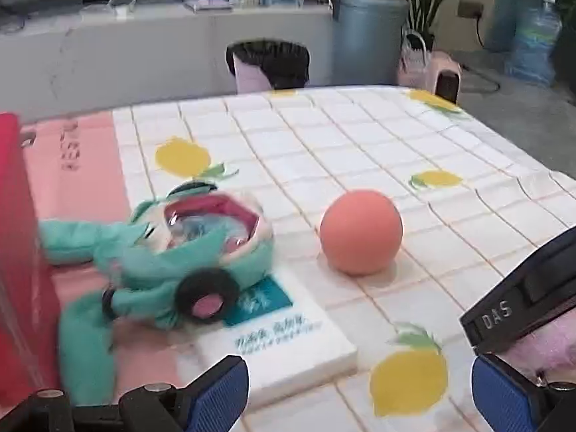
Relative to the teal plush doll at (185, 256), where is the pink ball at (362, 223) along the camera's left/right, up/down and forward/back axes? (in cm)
right: 8.4 cm, up: 1.7 cm, forward: 5.5 cm
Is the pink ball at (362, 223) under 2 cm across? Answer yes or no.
no
